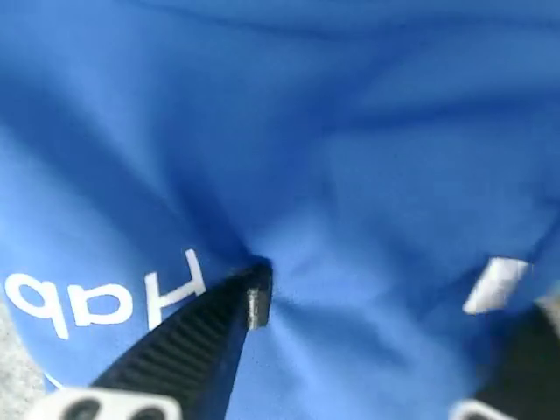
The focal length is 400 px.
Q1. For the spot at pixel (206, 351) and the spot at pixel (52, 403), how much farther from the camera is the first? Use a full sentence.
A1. How much farther the spot at pixel (206, 351) is than the spot at pixel (52, 403) from the camera: 23 millimetres.

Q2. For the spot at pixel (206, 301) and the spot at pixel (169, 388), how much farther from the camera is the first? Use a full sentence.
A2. How much farther the spot at pixel (206, 301) is than the spot at pixel (169, 388) from the camera: 26 millimetres.

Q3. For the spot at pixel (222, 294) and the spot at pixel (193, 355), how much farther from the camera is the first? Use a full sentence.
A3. How much farther the spot at pixel (222, 294) is than the spot at pixel (193, 355) from the camera: 20 millimetres.

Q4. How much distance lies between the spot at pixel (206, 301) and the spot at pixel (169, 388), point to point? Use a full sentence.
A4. distance from the spot at pixel (206, 301) to the spot at pixel (169, 388) is roughly 29 millimetres

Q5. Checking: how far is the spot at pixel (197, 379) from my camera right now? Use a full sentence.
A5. The spot at pixel (197, 379) lies at roughly 86 millimetres from the camera.

